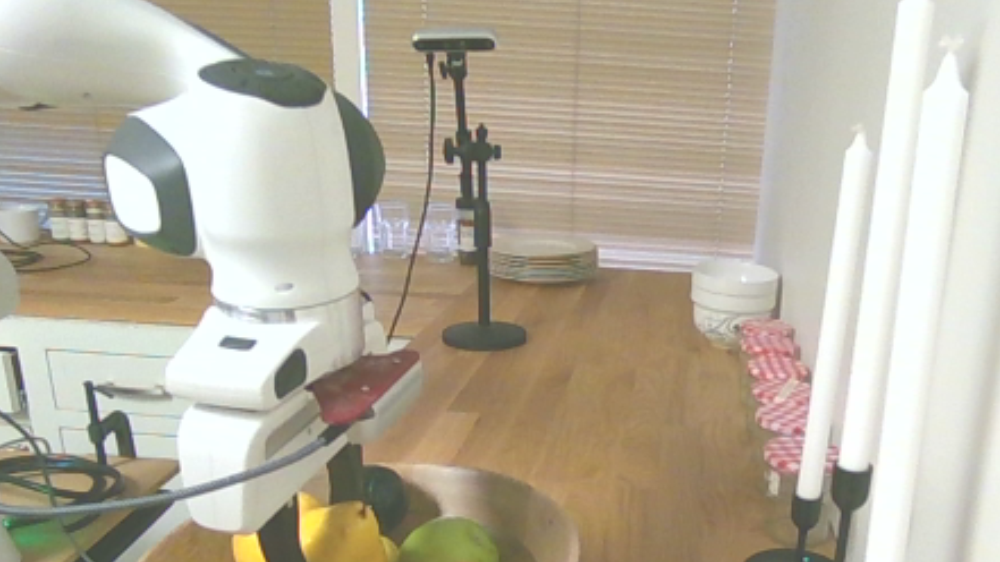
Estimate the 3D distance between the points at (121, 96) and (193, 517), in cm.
36.4
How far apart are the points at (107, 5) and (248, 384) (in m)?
0.36
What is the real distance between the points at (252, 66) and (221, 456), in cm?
22.1
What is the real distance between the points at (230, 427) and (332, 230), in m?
0.13
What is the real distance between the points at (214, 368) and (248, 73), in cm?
16.4
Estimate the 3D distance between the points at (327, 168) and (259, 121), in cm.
4.4
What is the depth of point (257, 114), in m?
0.47
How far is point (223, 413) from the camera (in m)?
0.50
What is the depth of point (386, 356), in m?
0.66
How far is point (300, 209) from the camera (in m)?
0.50
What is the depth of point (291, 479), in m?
0.56
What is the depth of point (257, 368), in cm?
49.3
